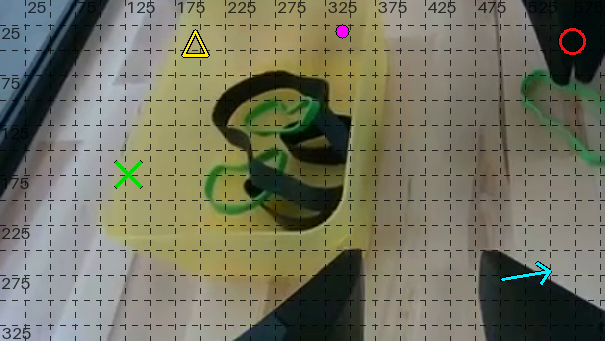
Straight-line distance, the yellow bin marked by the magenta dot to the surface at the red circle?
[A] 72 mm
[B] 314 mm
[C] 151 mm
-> C
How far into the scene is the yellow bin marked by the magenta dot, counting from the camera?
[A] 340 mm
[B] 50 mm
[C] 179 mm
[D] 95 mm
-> A
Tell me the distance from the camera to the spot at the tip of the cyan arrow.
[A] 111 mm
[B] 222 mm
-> B
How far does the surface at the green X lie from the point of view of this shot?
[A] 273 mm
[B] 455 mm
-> A
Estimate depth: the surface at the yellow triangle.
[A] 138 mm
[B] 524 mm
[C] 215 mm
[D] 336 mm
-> D
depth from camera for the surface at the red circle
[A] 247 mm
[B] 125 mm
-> A
